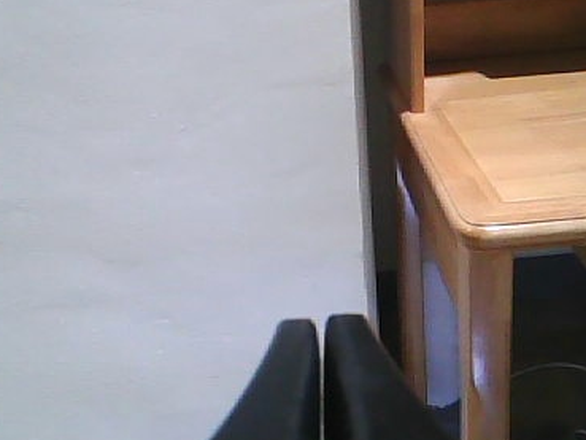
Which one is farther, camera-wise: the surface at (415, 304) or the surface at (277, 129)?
surface at (415, 304)
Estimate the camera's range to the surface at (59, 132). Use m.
0.879
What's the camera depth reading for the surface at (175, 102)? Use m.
0.867
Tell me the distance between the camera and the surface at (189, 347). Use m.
1.004
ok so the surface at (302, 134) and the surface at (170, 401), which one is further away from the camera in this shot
surface at (170, 401)
